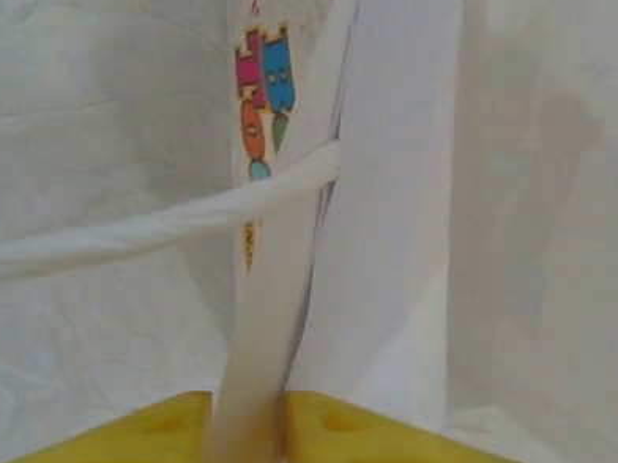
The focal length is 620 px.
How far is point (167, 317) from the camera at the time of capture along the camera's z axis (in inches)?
12.57

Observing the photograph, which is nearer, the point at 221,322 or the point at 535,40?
the point at 535,40

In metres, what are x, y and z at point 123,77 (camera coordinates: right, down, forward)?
(-0.090, -0.075, 0.290)

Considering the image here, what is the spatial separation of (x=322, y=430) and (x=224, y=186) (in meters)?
0.244

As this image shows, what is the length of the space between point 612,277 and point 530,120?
0.077 meters

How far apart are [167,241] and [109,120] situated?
6.8 centimetres

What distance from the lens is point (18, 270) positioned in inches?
11.55

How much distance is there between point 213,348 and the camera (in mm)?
330

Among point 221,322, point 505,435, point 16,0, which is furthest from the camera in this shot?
point 221,322

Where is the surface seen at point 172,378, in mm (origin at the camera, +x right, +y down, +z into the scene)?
(-72, 78, 326)

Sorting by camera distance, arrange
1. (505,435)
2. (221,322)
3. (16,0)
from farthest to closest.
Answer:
(221,322) > (505,435) > (16,0)

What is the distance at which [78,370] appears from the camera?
0.312 m

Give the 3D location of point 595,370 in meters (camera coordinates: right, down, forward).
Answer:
(0.127, 0.062, 0.294)

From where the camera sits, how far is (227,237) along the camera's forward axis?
0.319 meters

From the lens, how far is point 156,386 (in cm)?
32.5

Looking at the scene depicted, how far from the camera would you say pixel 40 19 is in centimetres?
27.4

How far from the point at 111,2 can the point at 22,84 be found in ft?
0.189

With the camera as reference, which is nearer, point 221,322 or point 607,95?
point 607,95

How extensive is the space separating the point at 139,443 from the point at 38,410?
27.3cm

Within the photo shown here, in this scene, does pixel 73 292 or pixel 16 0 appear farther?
pixel 73 292

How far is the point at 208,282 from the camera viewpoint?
32.2cm

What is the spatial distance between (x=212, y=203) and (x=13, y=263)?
10.2 centimetres

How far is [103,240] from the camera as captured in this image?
0.302 meters
